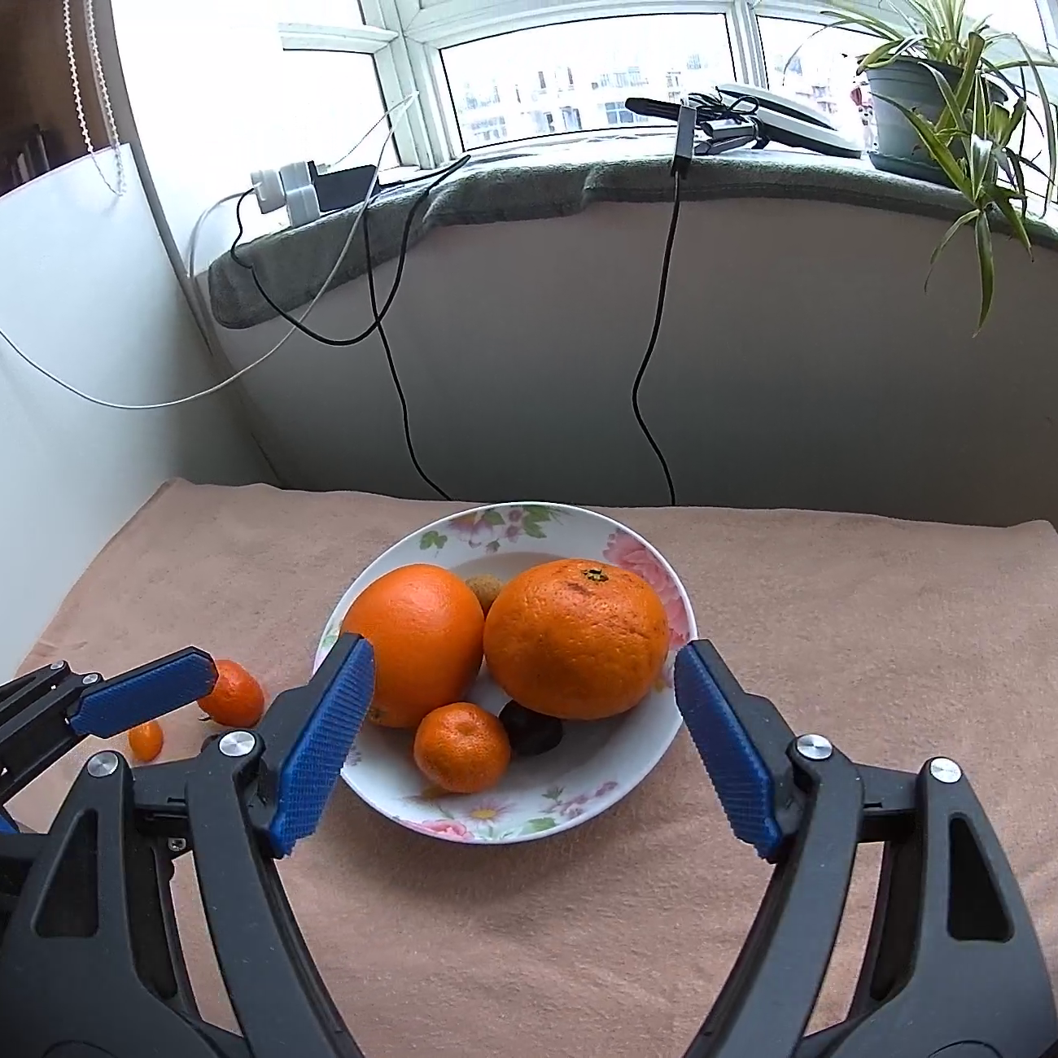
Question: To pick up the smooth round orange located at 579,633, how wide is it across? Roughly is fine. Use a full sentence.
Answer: The width of the smooth round orange located at 579,633 is 0.07 m.

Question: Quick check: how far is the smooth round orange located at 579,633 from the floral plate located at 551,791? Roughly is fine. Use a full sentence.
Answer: The smooth round orange located at 579,633 and the floral plate located at 551,791 are 0.07 m apart.

